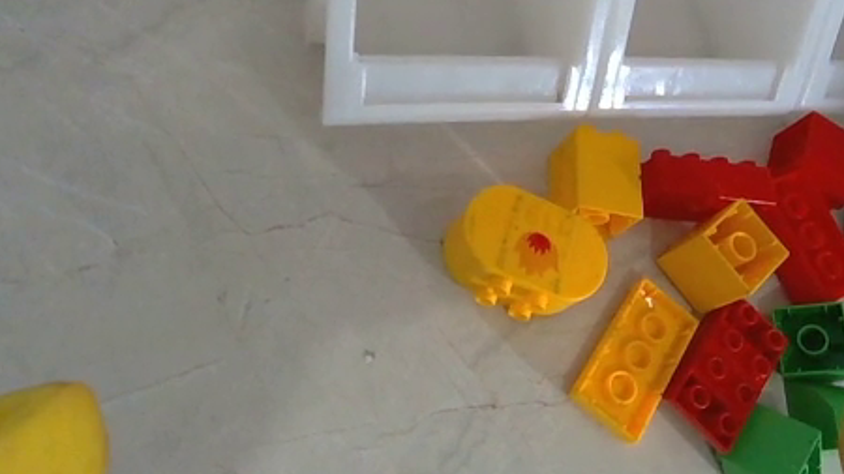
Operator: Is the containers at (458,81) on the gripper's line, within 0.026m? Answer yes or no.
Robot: No.
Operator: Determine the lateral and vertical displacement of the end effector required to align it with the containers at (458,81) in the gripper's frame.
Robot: Left: 0.003m, down: 0.040m.
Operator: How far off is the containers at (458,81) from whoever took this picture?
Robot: Approximately 0.310m.
